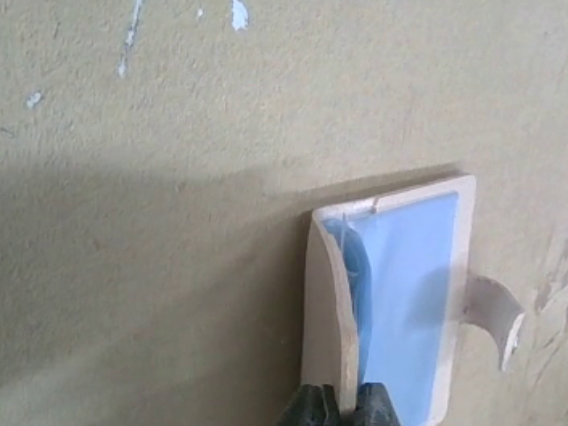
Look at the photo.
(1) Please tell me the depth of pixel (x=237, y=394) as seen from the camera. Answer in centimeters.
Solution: 19.6 cm
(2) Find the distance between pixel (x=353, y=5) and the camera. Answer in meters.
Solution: 0.197 m
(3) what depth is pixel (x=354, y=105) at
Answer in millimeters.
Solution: 205 mm
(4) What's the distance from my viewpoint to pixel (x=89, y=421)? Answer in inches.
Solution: 6.5 in
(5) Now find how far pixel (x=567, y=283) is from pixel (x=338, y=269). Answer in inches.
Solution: 8.3 in
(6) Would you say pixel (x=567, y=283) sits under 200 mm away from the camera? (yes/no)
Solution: no
